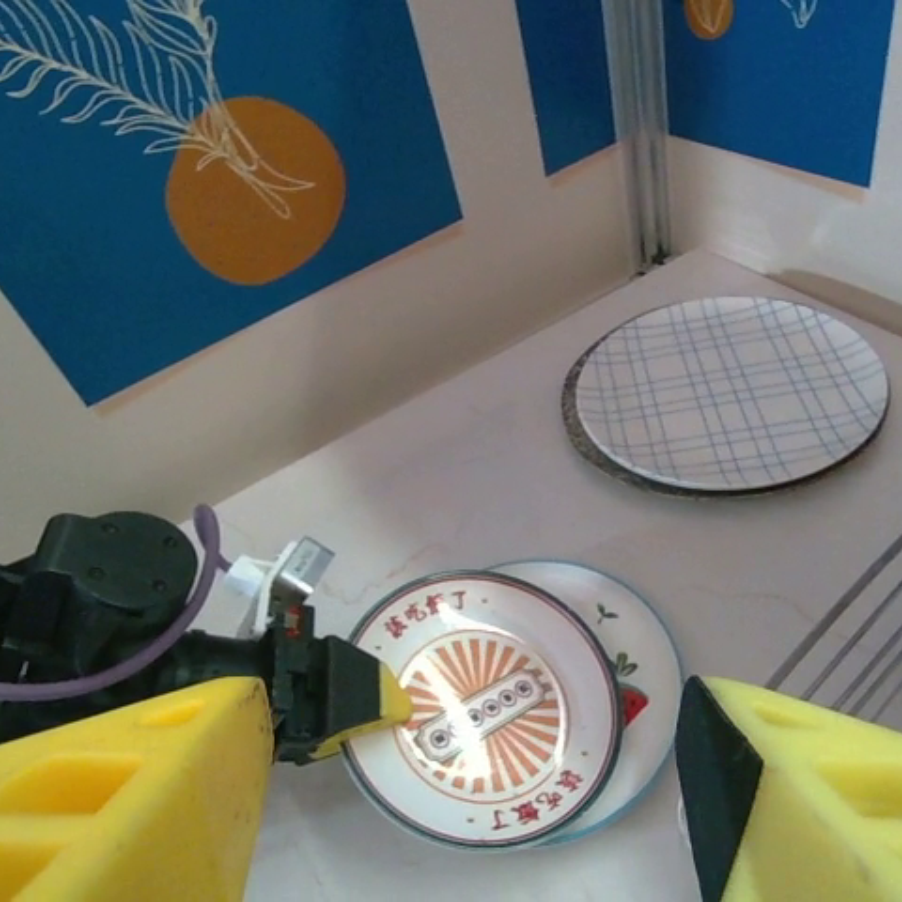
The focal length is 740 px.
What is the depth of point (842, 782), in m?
0.07
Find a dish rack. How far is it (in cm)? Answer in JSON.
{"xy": [865, 666], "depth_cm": 46.1}
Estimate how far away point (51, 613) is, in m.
0.31
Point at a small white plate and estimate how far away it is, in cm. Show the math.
Position in the image: (715, 393)
Edge pixels: (577, 394), (887, 394)
Size in the image = 887 - 577 = 310 px
Real size ≈ 25.2 cm
Distance from the camera = focal length · real size / size in the image = 740 · 25.2 / 310 = 60.2 cm
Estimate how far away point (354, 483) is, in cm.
70.3
